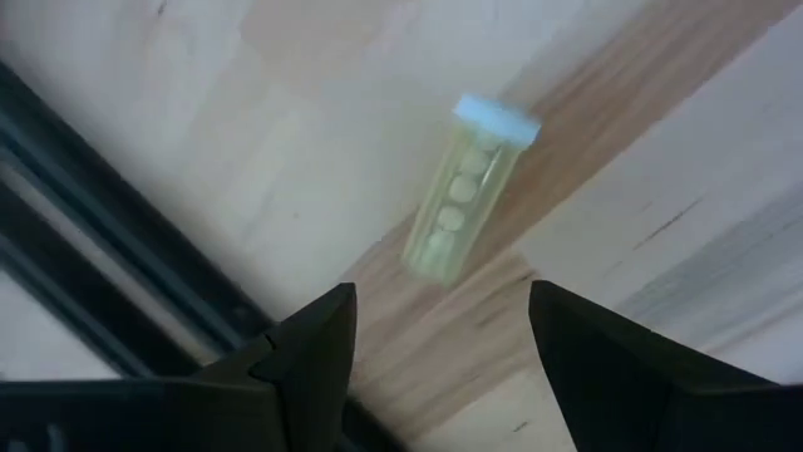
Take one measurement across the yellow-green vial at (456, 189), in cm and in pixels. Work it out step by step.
Physical span ≈ 7.2 cm
Endpoints: (412, 268), (505, 105)
Span in the image = √((505 - 412)² + (268 - 105)²) = 188 px
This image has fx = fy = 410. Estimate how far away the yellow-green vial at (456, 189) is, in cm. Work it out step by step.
Distance from the camera = focal length · physical span / span in the image = 410 · 7.2 / 188 = 15.7 cm
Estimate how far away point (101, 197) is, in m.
0.175
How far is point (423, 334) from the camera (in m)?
0.174
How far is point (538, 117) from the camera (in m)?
0.140
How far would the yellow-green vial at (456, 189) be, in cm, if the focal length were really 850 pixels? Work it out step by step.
Distance from the camera = focal length · physical span / span in the image = 850 · 7.2 / 188 = 32.6 cm
